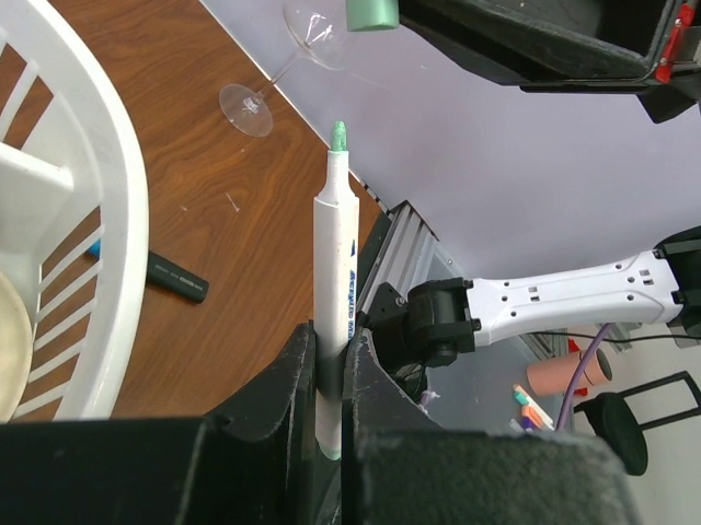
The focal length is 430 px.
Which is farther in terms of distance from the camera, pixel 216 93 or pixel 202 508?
pixel 216 93

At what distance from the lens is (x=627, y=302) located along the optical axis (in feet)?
1.34

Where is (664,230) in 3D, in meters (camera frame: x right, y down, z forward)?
(0.468, -0.055, 0.643)

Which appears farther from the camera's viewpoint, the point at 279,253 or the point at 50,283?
the point at 279,253

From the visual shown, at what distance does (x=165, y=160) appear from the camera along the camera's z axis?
44.4 centimetres

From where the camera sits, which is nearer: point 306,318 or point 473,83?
point 306,318

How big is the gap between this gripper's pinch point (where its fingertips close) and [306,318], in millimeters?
357

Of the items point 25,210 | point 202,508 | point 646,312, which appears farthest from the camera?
point 646,312

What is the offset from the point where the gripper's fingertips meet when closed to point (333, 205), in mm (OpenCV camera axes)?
(2, -41, -35)

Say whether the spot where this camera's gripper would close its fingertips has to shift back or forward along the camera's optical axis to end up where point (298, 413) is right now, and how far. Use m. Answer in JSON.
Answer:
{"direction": "back", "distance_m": 0.058}

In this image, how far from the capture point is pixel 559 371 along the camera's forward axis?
78.7 centimetres

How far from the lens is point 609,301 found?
16.27 inches

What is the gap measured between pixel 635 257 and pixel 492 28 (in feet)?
1.32

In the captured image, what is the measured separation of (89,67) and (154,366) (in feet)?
0.76

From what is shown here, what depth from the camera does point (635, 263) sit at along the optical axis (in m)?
0.42

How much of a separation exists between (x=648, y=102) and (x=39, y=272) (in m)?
0.39

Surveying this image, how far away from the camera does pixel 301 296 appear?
19.95 inches

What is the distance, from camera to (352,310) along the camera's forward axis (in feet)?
0.42

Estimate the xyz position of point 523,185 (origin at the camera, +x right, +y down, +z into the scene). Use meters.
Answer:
(0.261, -0.128, 0.672)

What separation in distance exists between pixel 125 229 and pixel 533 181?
0.60m

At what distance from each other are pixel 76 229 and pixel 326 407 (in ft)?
0.74

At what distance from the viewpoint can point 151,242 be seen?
398 mm

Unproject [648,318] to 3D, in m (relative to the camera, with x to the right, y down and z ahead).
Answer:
(0.288, 0.052, 0.417)

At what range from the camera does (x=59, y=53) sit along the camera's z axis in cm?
23.9

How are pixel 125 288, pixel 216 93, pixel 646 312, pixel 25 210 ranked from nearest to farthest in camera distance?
1. pixel 125 288
2. pixel 25 210
3. pixel 646 312
4. pixel 216 93

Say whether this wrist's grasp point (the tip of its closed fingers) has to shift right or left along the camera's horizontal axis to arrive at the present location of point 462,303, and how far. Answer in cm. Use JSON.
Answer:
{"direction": "right", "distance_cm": 12.2}

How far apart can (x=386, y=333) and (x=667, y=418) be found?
6.075 ft
